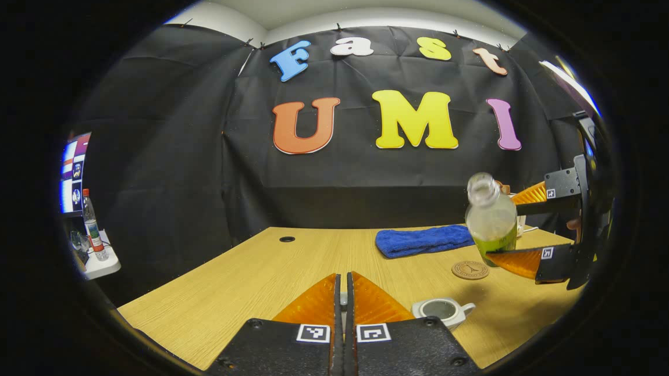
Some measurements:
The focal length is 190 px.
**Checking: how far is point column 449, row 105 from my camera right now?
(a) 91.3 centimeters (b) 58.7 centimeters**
b

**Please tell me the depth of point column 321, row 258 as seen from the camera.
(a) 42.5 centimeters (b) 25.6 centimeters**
a

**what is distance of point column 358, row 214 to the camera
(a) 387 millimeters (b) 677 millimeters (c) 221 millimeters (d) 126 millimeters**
b

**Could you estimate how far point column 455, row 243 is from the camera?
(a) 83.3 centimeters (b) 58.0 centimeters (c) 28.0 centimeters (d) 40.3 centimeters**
d

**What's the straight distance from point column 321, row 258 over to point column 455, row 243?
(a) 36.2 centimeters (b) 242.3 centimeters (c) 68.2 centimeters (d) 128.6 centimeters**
a

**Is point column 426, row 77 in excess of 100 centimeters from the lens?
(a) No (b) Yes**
a

